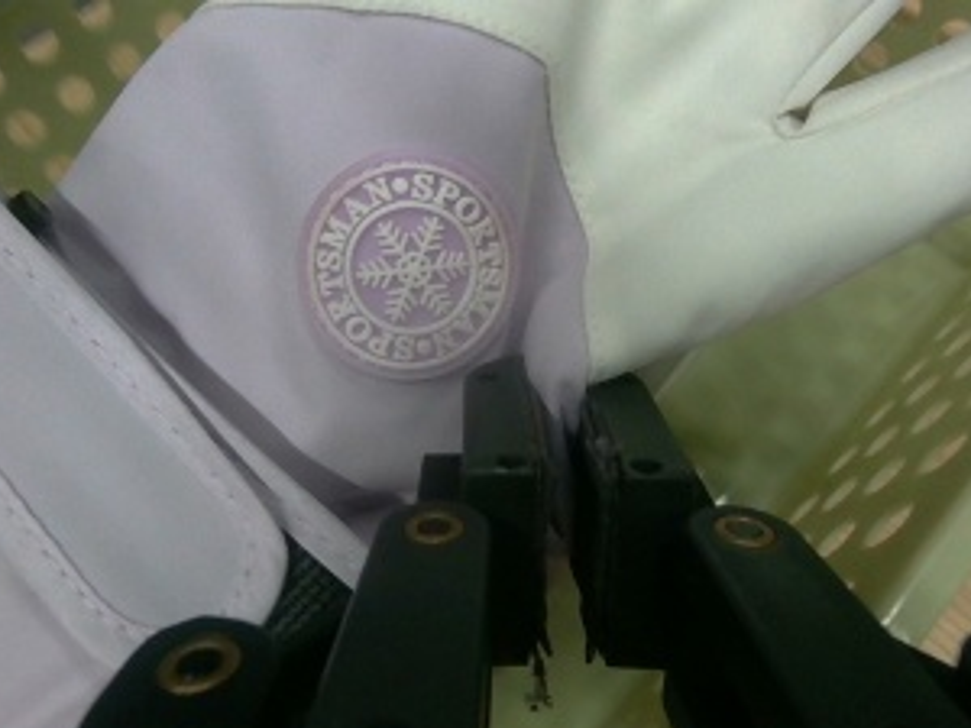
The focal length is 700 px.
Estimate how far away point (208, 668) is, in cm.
5.8
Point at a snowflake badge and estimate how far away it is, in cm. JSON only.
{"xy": [409, 260], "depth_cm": 9.9}
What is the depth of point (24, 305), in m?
0.085
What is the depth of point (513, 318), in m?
0.103
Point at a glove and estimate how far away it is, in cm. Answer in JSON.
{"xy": [399, 189], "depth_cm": 9.8}
